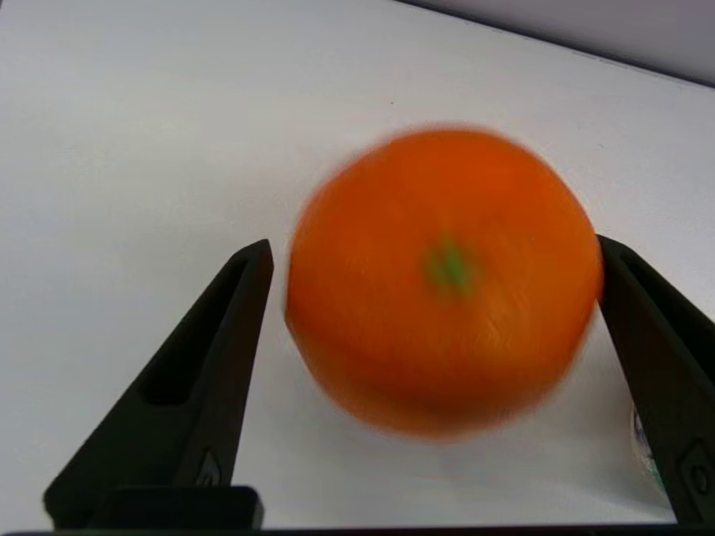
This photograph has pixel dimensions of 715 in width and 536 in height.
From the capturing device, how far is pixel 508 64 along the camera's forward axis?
0.162 m

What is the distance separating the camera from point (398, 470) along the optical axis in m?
0.158

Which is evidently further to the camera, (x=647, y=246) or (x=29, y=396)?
(x=29, y=396)

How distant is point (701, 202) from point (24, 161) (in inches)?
9.36

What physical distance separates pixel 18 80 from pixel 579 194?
205mm

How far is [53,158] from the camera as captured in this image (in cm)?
18.2

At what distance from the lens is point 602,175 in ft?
0.510

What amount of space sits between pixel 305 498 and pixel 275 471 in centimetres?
1.3

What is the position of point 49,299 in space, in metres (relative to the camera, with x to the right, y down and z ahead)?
(-0.109, 0.011, 0.179)

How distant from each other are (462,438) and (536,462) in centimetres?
2.6

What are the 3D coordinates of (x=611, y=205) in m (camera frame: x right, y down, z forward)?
(0.085, -0.021, 0.154)

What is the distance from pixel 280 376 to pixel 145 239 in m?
0.068

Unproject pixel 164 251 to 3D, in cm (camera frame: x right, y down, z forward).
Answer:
(-6.7, -0.6, 17.4)

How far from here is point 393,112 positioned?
166mm

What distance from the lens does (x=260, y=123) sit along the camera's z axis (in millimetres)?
173

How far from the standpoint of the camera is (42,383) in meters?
0.178

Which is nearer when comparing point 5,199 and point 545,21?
point 545,21

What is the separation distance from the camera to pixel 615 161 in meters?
0.155

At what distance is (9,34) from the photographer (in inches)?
7.39

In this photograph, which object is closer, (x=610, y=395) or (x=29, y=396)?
(x=610, y=395)

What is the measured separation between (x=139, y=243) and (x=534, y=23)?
0.510 feet
